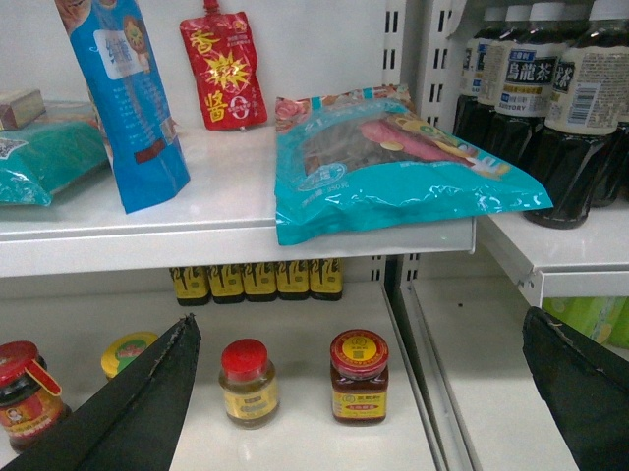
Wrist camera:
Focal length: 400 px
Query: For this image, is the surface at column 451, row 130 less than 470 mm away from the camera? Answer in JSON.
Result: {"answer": false}
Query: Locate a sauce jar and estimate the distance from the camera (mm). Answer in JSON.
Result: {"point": [359, 377], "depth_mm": 454}
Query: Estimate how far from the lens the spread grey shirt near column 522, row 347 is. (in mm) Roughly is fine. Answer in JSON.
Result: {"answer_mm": null}
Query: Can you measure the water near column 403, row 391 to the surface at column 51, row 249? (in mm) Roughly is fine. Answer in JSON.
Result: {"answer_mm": null}
